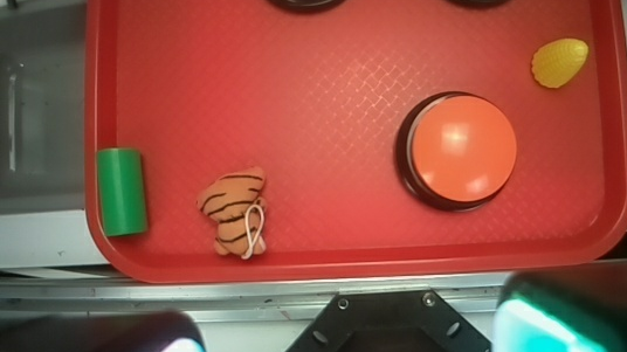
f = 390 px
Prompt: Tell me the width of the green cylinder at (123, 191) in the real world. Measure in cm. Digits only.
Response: 3.0

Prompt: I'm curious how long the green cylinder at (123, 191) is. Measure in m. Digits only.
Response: 0.061

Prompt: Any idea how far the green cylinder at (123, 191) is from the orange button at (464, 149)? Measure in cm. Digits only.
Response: 23.6

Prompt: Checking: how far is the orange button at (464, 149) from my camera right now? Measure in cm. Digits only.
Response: 25.2

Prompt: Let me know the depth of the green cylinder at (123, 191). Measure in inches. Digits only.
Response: 10.4

